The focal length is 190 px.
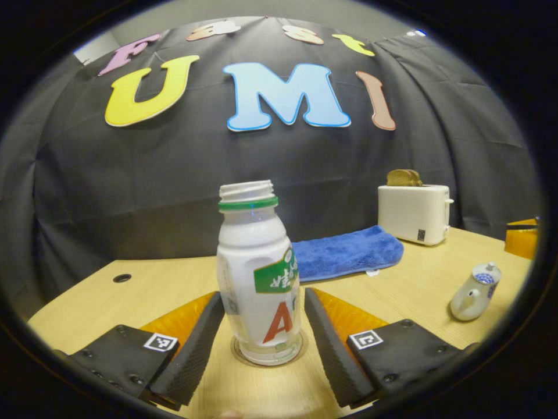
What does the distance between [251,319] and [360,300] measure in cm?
22.9

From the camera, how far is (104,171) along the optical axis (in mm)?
379

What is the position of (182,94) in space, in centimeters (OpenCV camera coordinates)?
(-28.4, -40.9, 41.4)

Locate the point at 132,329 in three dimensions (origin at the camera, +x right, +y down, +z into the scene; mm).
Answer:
(-76, 74, 55)

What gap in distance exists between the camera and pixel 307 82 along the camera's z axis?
494 millimetres

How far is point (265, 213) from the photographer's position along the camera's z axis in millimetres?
114

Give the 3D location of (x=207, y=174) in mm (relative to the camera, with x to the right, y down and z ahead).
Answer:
(-190, -109, 466)

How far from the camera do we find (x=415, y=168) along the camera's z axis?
636mm

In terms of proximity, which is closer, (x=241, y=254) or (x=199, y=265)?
(x=241, y=254)

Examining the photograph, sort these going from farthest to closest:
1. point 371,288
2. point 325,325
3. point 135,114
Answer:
point 135,114, point 371,288, point 325,325

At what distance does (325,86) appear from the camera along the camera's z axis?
51.0 centimetres

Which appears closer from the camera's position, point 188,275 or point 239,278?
point 239,278

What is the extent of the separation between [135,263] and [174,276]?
8.22 inches

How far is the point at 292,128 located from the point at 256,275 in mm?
510

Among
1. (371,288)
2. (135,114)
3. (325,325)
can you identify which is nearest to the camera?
(325,325)

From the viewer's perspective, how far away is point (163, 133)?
420 millimetres

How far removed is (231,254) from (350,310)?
91 mm

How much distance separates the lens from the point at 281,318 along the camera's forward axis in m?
0.113

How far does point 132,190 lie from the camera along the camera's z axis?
1.372ft

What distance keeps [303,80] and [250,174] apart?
0.428 m

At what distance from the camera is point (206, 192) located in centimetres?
47.2

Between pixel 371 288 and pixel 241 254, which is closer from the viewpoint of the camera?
pixel 241 254

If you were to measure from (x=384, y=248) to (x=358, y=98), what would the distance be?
1.992 feet
